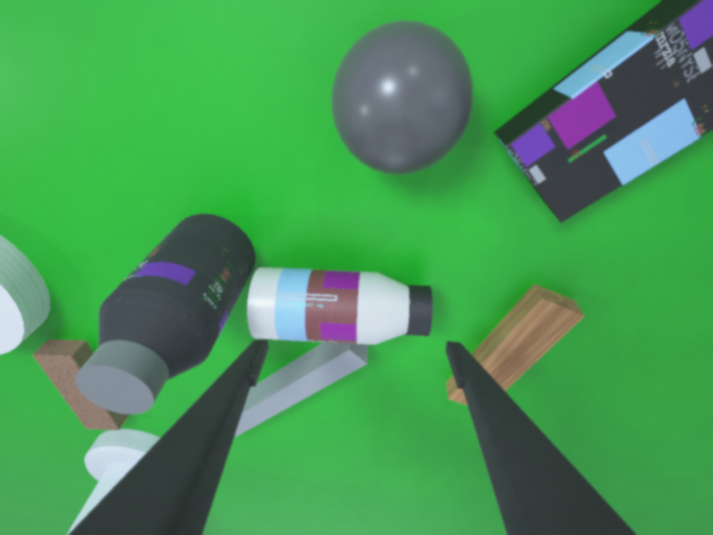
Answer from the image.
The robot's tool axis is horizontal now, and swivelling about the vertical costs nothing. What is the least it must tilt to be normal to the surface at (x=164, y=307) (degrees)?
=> 32
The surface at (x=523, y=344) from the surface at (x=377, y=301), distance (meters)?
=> 0.109
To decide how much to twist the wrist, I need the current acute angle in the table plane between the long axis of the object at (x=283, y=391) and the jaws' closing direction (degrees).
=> 42
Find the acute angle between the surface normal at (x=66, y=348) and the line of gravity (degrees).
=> 90
